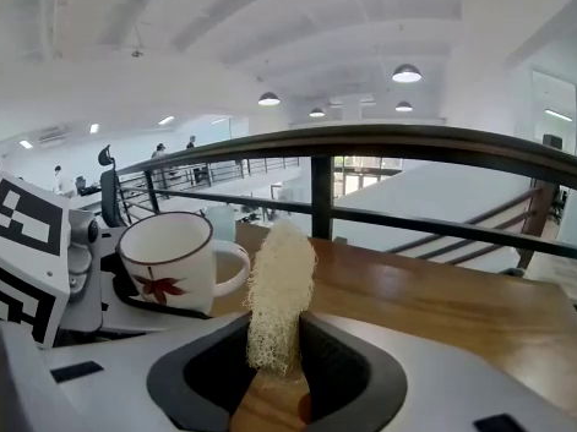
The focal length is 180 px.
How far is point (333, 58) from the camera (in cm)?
327.1
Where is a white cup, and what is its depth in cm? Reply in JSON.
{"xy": [169, 250], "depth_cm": 15.2}
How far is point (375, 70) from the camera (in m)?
3.369
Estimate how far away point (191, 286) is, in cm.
11.9
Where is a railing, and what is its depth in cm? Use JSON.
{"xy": [346, 143], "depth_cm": 43.1}
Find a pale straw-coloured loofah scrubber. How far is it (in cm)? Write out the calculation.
Location: (281, 278)
Edge pixels: (249, 290), (309, 302)
Span in pixels = √((309 - 249)² + (302 - 290)²) = 61 px
Physical span ≈ 3.4 cm
Depth = focal length · physical span / span in pixels = 180 · 3.4 / 61 = 10.0 cm
